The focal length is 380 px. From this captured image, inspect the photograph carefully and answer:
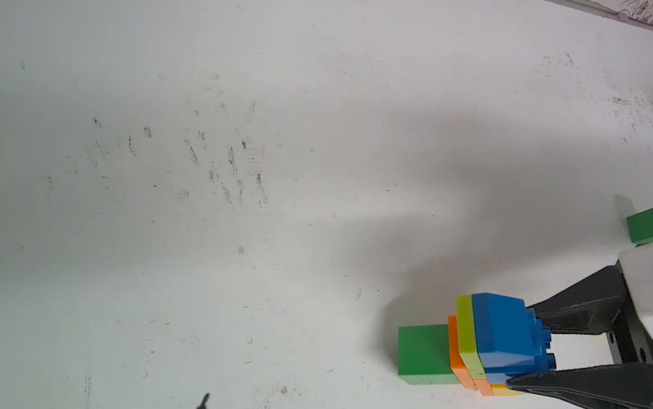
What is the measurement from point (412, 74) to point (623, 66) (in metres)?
0.421

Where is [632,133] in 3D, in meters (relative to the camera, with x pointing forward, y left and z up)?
(0.501, -0.439, 0.095)

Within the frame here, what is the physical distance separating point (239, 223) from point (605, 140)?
1.588ft

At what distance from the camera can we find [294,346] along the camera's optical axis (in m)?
0.265

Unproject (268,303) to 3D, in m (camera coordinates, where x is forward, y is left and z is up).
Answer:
(0.270, 0.038, -0.064)

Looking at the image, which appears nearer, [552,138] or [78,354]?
[78,354]

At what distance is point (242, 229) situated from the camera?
282mm

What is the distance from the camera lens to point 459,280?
0.325m

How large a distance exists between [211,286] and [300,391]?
88 mm

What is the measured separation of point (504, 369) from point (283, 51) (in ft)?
0.957

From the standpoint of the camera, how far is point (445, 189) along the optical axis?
35.4 cm

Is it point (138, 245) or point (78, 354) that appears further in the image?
point (138, 245)

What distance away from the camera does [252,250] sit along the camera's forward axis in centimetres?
27.9

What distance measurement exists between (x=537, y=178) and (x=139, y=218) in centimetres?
38.3

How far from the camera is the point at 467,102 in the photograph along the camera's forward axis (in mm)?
406

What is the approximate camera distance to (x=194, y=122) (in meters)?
0.298

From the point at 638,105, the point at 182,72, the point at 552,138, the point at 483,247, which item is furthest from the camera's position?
the point at 638,105

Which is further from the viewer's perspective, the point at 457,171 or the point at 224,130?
the point at 457,171

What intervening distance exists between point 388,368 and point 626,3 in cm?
76.6

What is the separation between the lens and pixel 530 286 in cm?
34.9

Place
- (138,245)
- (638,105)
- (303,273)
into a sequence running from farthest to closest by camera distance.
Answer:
(638,105) → (303,273) → (138,245)

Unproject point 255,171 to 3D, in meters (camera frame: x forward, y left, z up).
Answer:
(0.300, 0.052, 0.023)

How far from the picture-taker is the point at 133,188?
0.269 metres
